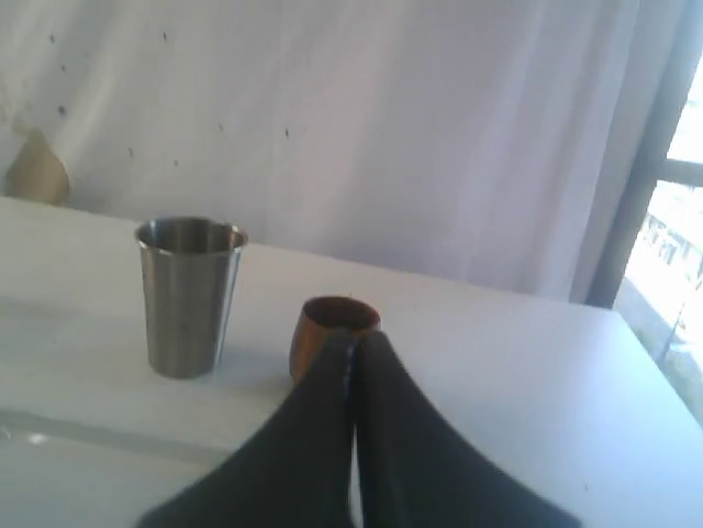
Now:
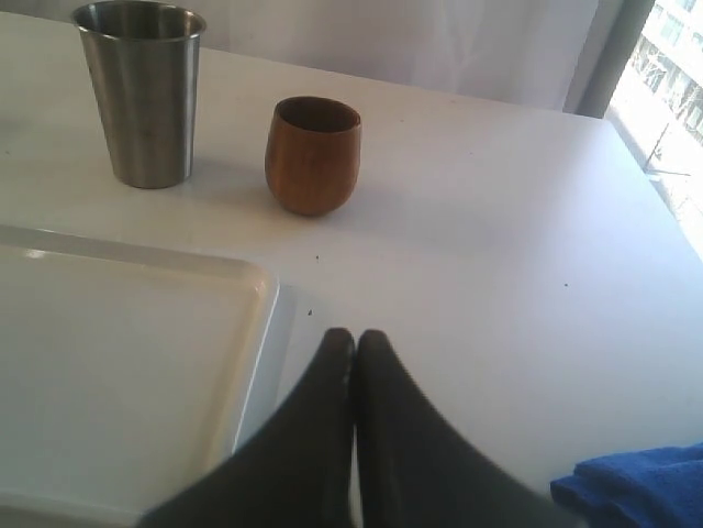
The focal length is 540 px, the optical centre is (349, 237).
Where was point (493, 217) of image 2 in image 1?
[507, 410]
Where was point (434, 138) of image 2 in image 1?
[448, 324]
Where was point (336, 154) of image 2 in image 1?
hidden
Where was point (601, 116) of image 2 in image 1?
[611, 300]
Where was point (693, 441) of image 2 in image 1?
out of view
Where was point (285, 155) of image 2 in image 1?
[307, 351]
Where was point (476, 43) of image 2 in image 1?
[485, 235]
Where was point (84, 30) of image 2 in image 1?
[144, 246]
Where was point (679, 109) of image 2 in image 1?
[697, 281]
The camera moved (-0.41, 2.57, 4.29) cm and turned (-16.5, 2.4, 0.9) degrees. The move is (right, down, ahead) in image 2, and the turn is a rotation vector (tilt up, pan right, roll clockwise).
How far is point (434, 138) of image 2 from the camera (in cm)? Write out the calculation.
In image 1: (448, 324)
Lens distortion: small
With the camera's turn undone = (448, 324) rotated by (16.5, -2.4, -0.9) degrees = (424, 166)
Shift in y = 166 - 138 = 28 px
Pixels from centre = 166 - 237 = -71 px
Depth = (focal length * move down - pixels from centre * move ahead) / shift = (540 * 2.57 - (-71) * 4.29) / 28 = (1387.8 - (-304.59)) / 28 = 1692.39 / 28 = 60.4 cm
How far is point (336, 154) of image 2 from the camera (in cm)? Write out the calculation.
In image 1: hidden, so can't triangulate
Depth: about 39.9 cm
